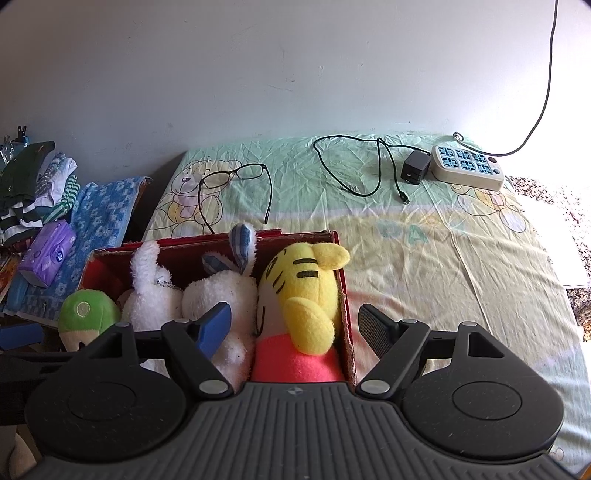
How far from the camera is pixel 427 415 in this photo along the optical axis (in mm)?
44

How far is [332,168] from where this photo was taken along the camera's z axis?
0.534 m

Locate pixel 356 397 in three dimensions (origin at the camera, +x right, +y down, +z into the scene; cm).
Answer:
(1.3, 3.5, 5.3)

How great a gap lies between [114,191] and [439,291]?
72.7 cm

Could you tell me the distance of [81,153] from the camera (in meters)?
0.613

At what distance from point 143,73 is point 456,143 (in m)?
0.756

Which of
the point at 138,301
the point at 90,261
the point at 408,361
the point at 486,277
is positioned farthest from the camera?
the point at 486,277

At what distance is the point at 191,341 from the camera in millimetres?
78

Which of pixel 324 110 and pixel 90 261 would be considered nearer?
pixel 90 261

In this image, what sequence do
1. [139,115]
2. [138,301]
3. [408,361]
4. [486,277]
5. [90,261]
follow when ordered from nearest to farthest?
1. [408,361]
2. [138,301]
3. [90,261]
4. [486,277]
5. [139,115]

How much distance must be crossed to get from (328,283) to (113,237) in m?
0.488

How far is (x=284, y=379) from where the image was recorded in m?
0.181

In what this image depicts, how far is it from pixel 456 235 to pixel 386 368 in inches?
16.31

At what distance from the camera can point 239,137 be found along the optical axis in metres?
0.629

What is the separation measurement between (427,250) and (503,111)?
0.514 meters

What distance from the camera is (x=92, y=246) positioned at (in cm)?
47.3

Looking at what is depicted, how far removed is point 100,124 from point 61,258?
0.368m

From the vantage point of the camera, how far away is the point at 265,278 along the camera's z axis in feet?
0.774

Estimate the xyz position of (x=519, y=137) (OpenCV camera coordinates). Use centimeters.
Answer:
(65.3, -30.0, 56.9)

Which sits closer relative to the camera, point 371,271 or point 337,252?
point 337,252

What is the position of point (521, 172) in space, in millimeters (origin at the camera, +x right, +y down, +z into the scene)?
(747, -224, 670)

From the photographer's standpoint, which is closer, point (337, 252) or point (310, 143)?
point (337, 252)

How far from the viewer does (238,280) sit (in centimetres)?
23.4
